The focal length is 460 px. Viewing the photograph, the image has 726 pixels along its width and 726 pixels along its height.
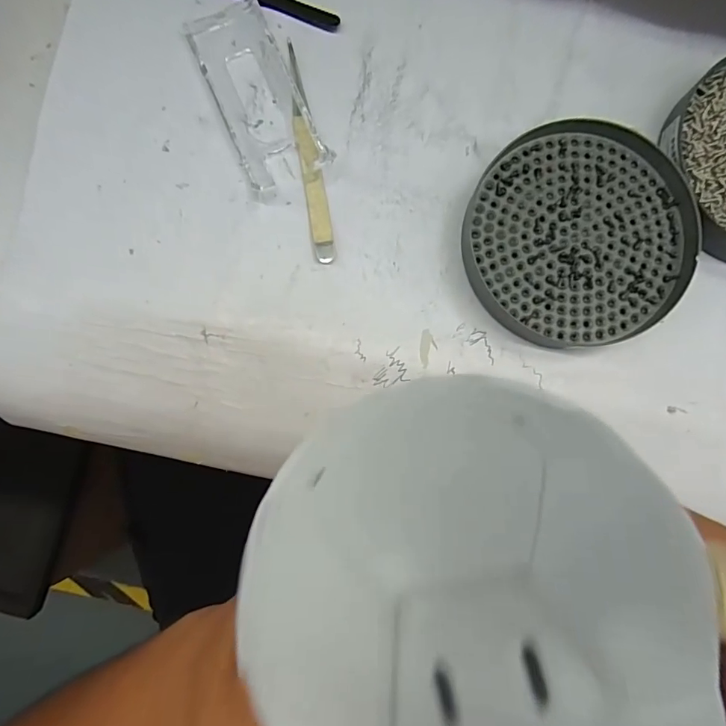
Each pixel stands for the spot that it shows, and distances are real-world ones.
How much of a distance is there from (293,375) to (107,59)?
0.21 meters

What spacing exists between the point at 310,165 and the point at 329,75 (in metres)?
0.06

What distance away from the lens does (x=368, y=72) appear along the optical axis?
256 millimetres

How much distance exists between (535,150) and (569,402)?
134 mm

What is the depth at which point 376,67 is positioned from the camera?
10.09 inches

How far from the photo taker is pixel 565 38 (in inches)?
9.99

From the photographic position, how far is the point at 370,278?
247 millimetres

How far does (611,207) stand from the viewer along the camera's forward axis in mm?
239

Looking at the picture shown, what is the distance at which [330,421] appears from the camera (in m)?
0.24

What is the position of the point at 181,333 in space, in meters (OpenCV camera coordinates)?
(-0.095, -0.015, 0.241)

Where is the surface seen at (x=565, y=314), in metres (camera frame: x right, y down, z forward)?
(0.104, -0.025, 0.236)

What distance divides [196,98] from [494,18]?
0.560 ft

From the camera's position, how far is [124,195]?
0.25 m

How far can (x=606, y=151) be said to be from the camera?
242 mm

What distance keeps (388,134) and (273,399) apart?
158mm

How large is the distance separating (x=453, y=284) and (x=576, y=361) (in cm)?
7.7

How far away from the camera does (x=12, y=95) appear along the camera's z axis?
0.843 feet

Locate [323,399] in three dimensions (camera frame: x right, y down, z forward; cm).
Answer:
(-2.0, 1.9, 23.9)
